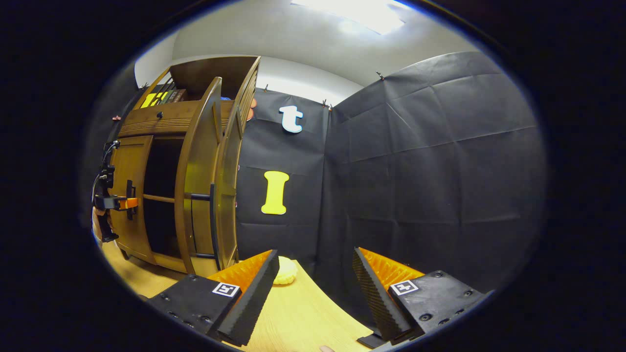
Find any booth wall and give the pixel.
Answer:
[430, 161]
